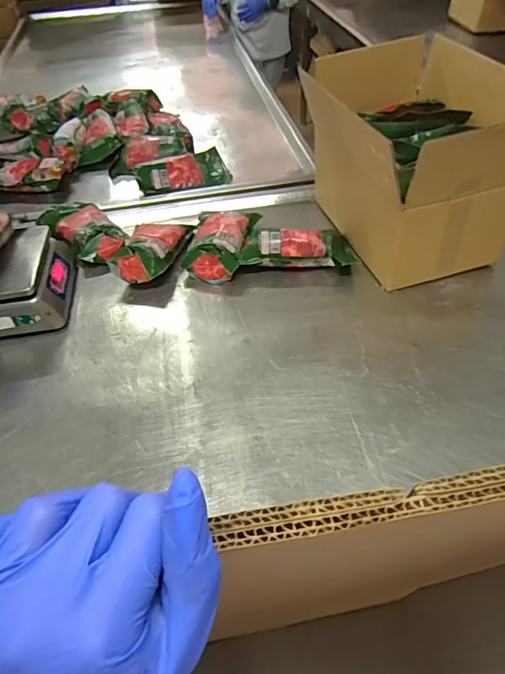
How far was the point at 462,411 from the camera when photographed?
30.09 inches

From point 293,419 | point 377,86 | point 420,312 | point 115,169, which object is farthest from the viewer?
point 115,169

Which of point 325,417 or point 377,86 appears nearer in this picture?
point 325,417

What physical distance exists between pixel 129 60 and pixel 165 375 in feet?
5.727

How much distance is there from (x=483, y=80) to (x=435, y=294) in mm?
424

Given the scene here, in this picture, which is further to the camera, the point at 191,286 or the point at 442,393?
the point at 191,286

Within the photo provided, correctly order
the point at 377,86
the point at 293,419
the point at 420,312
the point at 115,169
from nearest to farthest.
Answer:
1. the point at 293,419
2. the point at 420,312
3. the point at 377,86
4. the point at 115,169

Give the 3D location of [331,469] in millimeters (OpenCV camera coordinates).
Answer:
(119, 199, 699)

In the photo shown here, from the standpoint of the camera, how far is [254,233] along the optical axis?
101.1 centimetres

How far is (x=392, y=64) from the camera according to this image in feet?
3.532

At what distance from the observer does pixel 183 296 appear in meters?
0.991

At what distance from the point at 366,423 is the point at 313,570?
25.3 cm

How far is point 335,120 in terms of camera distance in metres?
0.892

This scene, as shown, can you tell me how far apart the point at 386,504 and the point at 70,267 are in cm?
99.1

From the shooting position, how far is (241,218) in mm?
1061

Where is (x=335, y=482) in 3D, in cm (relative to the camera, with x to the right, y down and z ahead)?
(12.2, 21.4, 68.4)

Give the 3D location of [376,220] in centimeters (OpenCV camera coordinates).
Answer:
(25.2, -23.7, 94.5)

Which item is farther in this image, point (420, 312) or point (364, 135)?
point (420, 312)

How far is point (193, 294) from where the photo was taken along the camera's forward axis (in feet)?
3.198

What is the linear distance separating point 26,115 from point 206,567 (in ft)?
5.175

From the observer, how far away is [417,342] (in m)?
0.875

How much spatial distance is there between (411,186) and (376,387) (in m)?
0.350

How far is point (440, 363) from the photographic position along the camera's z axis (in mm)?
838
